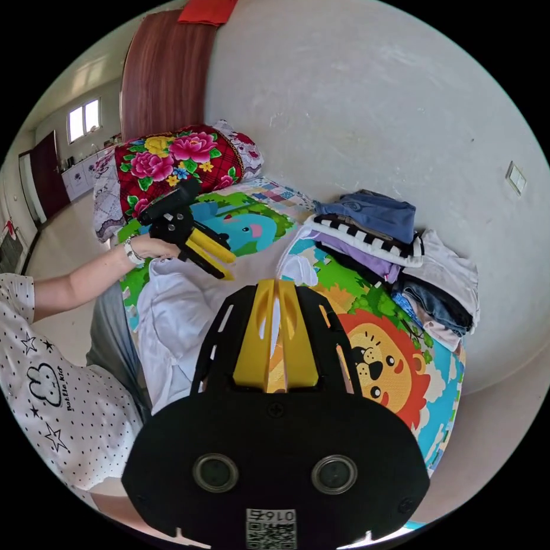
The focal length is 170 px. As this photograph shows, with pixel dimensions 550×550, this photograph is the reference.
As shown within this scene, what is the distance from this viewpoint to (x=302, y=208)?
0.71 metres

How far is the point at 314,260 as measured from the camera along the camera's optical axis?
0.49 meters

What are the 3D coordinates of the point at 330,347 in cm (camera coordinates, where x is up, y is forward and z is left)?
(-3.2, 6.8, -2.5)

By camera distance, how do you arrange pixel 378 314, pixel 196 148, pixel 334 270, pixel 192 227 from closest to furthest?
pixel 192 227, pixel 378 314, pixel 334 270, pixel 196 148

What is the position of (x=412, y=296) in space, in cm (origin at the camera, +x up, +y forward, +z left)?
(-5.4, 36.0, -37.8)

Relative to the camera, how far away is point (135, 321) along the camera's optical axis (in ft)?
0.94

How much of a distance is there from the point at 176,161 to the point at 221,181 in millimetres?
233

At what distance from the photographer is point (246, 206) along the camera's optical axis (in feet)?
2.11

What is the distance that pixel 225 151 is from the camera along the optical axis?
2.162ft

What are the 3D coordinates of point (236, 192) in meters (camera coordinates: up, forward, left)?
(0.389, 0.717, 0.180)

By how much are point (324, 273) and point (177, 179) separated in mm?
679

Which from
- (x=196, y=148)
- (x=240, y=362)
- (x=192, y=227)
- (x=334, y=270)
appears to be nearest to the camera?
(x=240, y=362)

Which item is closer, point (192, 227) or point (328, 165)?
point (192, 227)

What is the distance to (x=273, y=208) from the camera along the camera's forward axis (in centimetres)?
66.7

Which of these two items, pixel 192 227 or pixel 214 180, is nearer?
pixel 192 227

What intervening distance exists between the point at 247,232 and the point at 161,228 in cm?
32.6

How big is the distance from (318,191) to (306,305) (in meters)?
0.78

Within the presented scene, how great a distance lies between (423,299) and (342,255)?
26.7 cm

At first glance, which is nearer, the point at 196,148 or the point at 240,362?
the point at 240,362

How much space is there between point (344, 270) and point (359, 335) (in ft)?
0.70

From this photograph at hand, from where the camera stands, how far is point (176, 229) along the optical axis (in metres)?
0.23

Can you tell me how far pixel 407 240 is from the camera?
0.37m

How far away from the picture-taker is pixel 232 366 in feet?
0.20
